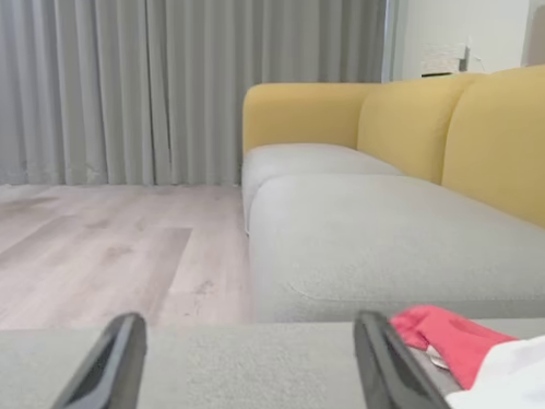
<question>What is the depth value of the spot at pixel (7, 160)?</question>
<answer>3.71 m</answer>
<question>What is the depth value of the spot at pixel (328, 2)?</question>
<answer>3.76 m</answer>
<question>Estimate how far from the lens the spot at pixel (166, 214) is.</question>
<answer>2.82 m</answer>
